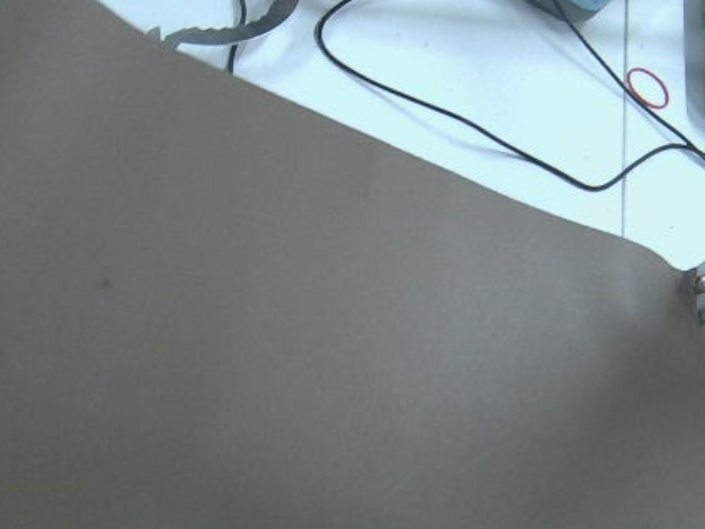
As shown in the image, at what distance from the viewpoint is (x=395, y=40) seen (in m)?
0.565

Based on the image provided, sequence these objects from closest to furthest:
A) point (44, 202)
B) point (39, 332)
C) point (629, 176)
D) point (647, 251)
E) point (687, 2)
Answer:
point (39, 332) < point (44, 202) < point (647, 251) < point (629, 176) < point (687, 2)

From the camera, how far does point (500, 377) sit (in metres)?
0.308

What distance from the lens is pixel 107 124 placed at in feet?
0.999

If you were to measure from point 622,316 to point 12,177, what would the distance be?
0.848 ft

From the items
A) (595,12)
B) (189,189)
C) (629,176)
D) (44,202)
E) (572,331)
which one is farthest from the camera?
(595,12)

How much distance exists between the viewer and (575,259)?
14.06 inches

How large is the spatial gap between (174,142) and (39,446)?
13.2cm

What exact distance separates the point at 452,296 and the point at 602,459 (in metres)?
0.089

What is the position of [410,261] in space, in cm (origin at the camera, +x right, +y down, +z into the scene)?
(2.4, -0.1, 32.3)

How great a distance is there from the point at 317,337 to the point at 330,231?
0.164ft

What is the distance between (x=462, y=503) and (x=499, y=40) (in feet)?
1.407

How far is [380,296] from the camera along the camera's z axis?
0.308m

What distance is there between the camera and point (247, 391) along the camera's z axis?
267 mm

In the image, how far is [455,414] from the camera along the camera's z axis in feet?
0.957

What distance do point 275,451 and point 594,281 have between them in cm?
17.5

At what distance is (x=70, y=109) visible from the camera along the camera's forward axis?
0.990 feet

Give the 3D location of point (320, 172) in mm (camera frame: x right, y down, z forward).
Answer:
(-13, -38, 331)

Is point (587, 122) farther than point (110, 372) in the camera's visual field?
Yes

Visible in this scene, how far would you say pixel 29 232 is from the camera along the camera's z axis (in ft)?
0.883

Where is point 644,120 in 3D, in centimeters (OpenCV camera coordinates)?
(23.1, -11.3, 62.4)

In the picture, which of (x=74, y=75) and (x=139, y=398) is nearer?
(x=139, y=398)
